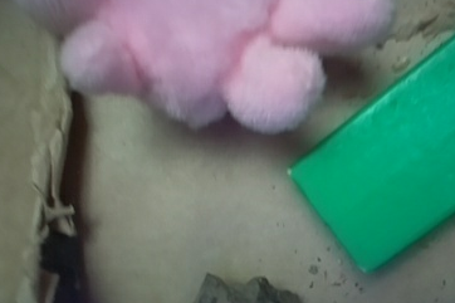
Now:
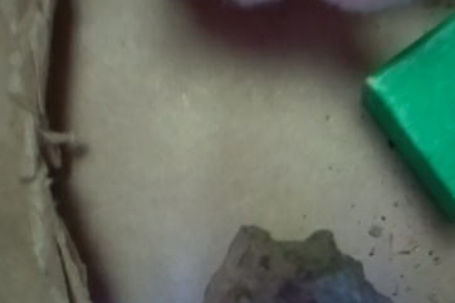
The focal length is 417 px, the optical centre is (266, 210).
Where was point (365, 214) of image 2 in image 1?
[305, 257]
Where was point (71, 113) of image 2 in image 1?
[89, 195]
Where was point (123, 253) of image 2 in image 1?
[132, 291]
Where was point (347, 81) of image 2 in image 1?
[286, 160]
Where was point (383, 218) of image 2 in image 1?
[319, 259]
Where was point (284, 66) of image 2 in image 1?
[239, 152]
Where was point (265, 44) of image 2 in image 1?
[225, 137]
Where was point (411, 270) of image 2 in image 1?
[339, 299]
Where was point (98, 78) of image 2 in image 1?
[109, 168]
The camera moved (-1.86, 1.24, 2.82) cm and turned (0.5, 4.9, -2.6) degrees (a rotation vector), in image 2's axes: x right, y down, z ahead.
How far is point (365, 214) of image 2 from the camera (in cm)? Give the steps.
Match in image 1: (305, 257)
Lens distortion: small
Corrected for the turn = (305, 257) rotated by (-0.5, -4.9, 2.6) degrees = (267, 261)
Parallax in x = 267 − 365 = -98 px
Pixels from centre = 267 − 266 = 1 px
Depth = (focal length × move right − pixels from centre × move ahead) / parallax = (417 × (-1.86) − 1 × 2.82) / (-98) = (-775.62 − 2.82) / (-98) = -778.44 / (-98) = 7.9 cm
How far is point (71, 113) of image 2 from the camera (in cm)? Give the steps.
Match in image 1: (89, 195)
Lens distortion: small
Corrected for the turn = (89, 195) rotated by (-0.5, -4.9, 2.6) degrees = (46, 189)
Parallax in y = 189 − 113 = 76 px
Pixels from centre = 189 − 210 = -21 px
Depth = (focal length × move down − pixels from centre × move ahead) / parallax = (417 × 1.24 − (-21) × 2.82) / 76 = (517.08 − (-59.22)) / 76 = 576.3 / 76 = 7.6 cm
